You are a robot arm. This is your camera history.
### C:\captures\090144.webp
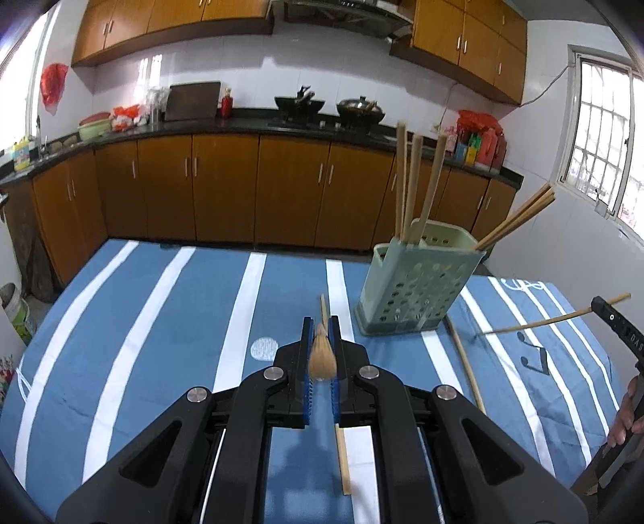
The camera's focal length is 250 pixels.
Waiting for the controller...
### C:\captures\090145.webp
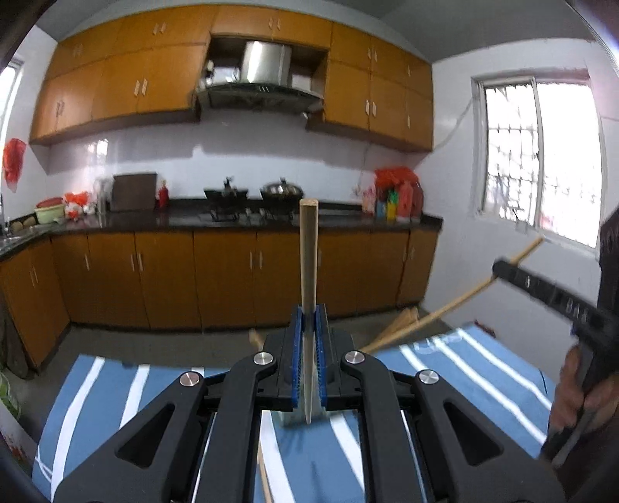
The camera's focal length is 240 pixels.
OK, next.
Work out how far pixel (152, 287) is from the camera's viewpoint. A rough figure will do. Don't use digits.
one hundred twenty-five centimetres

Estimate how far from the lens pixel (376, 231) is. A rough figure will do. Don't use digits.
one hundred sixty-seven centimetres

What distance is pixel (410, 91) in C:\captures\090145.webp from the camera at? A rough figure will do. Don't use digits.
one hundred sixty-five centimetres

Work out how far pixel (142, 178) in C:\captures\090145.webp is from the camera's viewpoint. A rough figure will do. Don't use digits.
one hundred forty-eight centimetres

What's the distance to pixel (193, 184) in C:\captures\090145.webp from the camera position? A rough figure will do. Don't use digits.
one hundred sixty-seven centimetres

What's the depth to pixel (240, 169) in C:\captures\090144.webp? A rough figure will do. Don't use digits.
one hundred twenty-four centimetres

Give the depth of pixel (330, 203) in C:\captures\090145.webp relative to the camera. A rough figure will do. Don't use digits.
two hundred ten centimetres

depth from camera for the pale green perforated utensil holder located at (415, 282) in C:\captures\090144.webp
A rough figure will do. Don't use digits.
twenty-seven centimetres

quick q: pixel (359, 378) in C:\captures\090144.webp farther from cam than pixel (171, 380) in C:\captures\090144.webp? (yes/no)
no

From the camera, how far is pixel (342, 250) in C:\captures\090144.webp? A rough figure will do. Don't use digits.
one hundred sixty-eight centimetres

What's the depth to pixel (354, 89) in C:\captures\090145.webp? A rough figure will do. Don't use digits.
one hundred fifty centimetres

